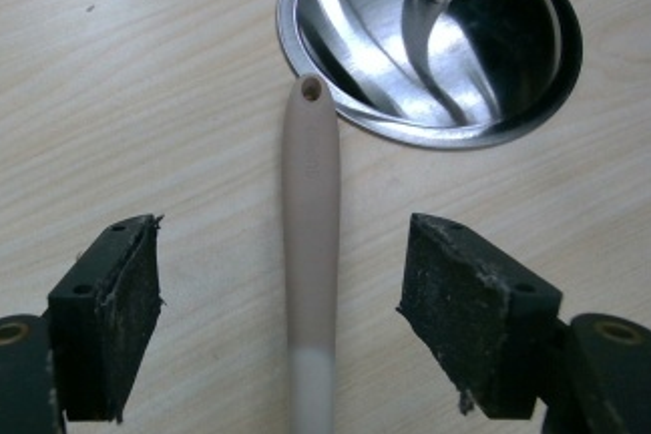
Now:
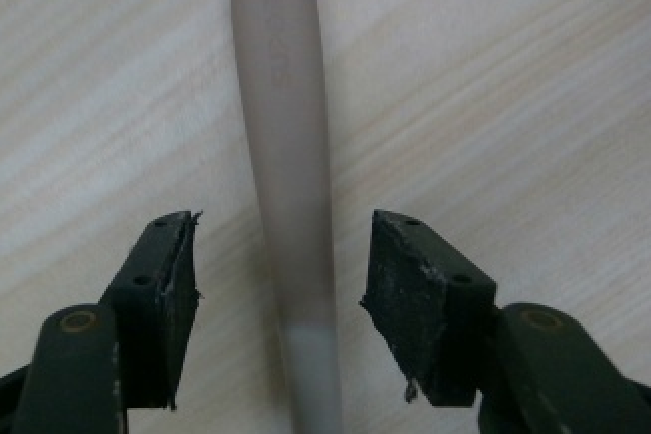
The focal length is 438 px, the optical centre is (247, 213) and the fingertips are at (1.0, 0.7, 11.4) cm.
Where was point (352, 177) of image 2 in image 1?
[355, 258]
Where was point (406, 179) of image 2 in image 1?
[397, 265]
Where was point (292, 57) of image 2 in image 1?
[320, 161]
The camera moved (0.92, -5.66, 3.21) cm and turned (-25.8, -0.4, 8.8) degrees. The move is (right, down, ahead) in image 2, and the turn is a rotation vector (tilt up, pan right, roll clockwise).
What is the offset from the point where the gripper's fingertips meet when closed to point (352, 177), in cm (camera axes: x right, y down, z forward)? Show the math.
Same point in image 1: (355, 258)
Lens distortion: small
Corrected for the turn = (355, 258) rotated by (25.8, 0.4, -8.8) degrees = (356, 36)
Disparity in y = 36 - 177 = -141 px
Pixels from centre = 36 - 213 = -177 px
Depth = (focal length · move down - pixels from centre · move ahead) / disparity = (438 · (-5.66) - (-177) · 3.21) / (-141) = (-2479.08 - (-568.17)) / (-141) = -1910.91 / (-141) = 13.6 cm
Right of the camera = (x - centre x) · depth / focal length = (352 - 247) · 13.6 / 438 = 3.3 cm
Down from the camera = (y - centre y) · depth / focal length = (177 - 213) · 13.6 / 438 = -1.1 cm
Offset = (right, down, depth) - fingertips = (3.3, -1.1, 13.6) - (1.0, 0.7, 11.4) = (2.3, -1.8, 2.2) cm
Between the fingers? no
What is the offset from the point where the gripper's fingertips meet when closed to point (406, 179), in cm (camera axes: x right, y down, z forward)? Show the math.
Same point in image 1: (397, 265)
Lens distortion: small
Corrected for the turn = (397, 265) rotated by (25.8, 0.4, -8.8) degrees = (401, 36)
Disparity in y = 36 - 179 = -143 px
Pixels from centre = 36 - 213 = -177 px
Depth = (focal length · move down - pixels from centre · move ahead) / disparity = (438 · (-5.66) - (-177) · 3.21) / (-143) = (-2479.08 - (-568.17)) / (-143) = -1910.91 / (-143) = 13.4 cm
Right of the camera = (x - centre x) · depth / focal length = (406 - 247) · 13.4 / 438 = 4.9 cm
Down from the camera = (y - centre y) · depth / focal length = (179 - 213) · 13.4 / 438 = -1.0 cm
Offset = (right, down, depth) - fingertips = (4.9, -1.0, 13.4) - (1.0, 0.7, 11.4) = (3.9, -1.7, 2.0) cm
Between the fingers? no
